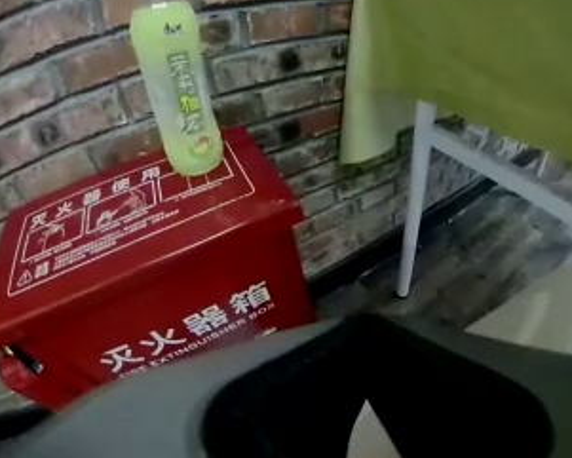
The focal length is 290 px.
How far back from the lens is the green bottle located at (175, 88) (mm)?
252 millimeters

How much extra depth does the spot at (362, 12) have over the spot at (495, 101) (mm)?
111 millimeters

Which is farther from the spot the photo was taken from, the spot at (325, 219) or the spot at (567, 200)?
the spot at (325, 219)

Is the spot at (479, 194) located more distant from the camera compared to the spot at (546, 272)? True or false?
true

